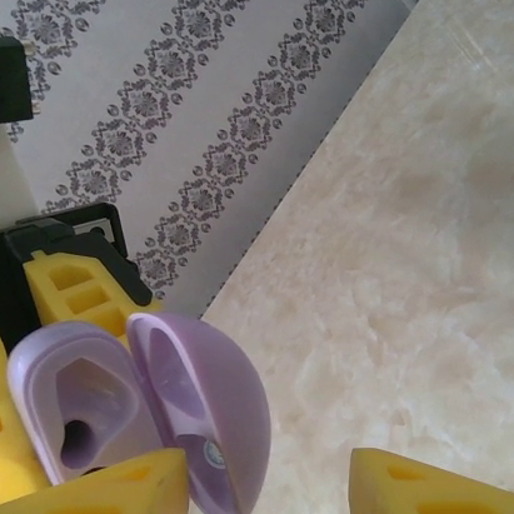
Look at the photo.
The real-world length of the lid at (x=206, y=419) comes to approximately 40 millimeters.
